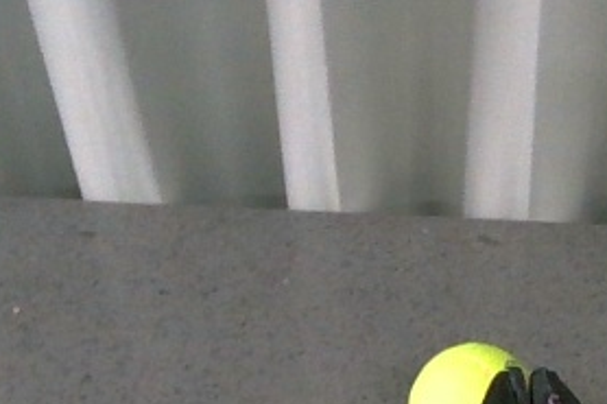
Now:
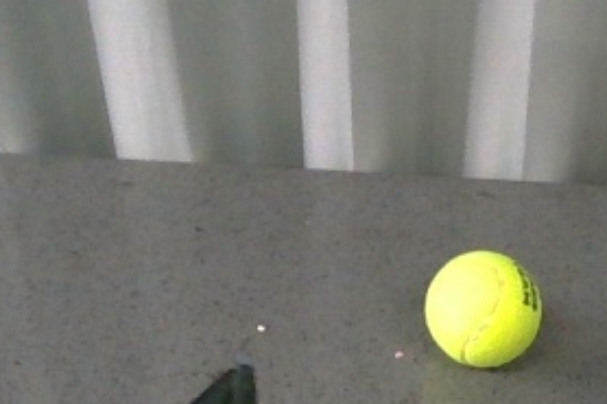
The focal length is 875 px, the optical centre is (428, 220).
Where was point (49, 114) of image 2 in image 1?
[5, 150]
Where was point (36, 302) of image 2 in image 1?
out of view
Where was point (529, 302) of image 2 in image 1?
hidden
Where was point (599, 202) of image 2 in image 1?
out of view
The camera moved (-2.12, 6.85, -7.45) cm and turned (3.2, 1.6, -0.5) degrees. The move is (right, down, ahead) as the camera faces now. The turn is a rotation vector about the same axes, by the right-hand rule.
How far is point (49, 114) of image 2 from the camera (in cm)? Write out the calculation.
Match in image 1: (5, 150)
Lens distortion: small
Corrected for the turn = (5, 150) rotated by (-3.2, -1.6, 0.5) degrees = (-24, 195)
Shift in y = 195 − 114 = 81 px
Pixels from centre = 195 − 220 = -25 px
Depth = (focal length × move down − pixels from centre × move ahead) ÷ shift = (875 × 6.85 − (-25) × (-7.45)) ÷ 81 = (5993.75 − 186.25) ÷ 81 = 5807.5 ÷ 81 = 71.7 cm
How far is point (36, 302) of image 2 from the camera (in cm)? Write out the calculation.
Match in image 1: out of view, so can't triangulate
Estimated depth ≈ 54.3 cm
